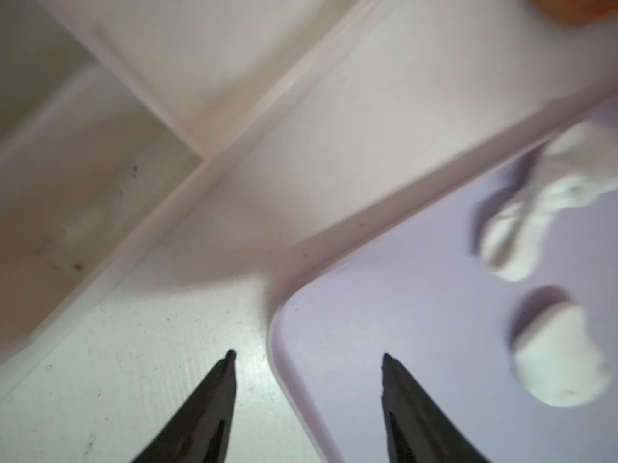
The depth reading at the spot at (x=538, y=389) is 17 cm.
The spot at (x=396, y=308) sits 15 cm from the camera.
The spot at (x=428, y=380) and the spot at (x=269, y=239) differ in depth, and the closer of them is the spot at (x=269, y=239).
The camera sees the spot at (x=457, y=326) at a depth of 16 cm.
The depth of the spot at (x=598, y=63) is 16 cm.
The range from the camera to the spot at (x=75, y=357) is 13 cm.
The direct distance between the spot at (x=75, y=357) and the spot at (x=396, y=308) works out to 17 cm.
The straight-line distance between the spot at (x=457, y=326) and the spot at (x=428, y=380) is 4 cm.
